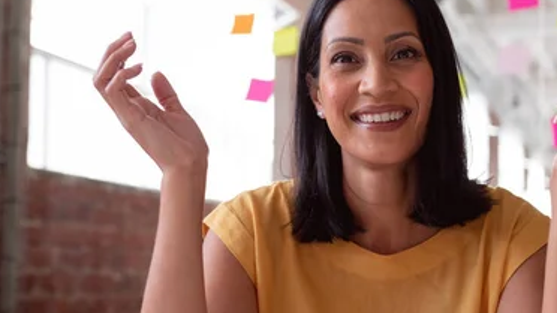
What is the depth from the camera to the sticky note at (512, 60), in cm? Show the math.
Edges: (497, 59), (531, 59)
Actual size parallel to the image plane ≈ 13.6 cm
Size in pixels = 531 - 497 = 34 px
Focal length ≈ 850 px
Depth = focal length × actual size / size in pixels = 850 × 13.6 / 34 = 340.0 cm
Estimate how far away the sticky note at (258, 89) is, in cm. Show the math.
Edges: (247, 90), (273, 90)
Actual size parallel to the image plane ≈ 10.8 cm
Size in pixels = 273 - 247 = 26 px
Depth = focal length × actual size / size in pixels = 850 × 10.8 / 26 = 353.1 cm
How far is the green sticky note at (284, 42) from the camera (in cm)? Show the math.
Edges: (285, 26), (285, 56)
Actual size parallel to the image plane ≈ 12.3 cm
Size in pixels = 56 - 26 = 30 px
Depth = focal length × actual size / size in pixels = 850 × 12.3 / 30 = 348.5 cm
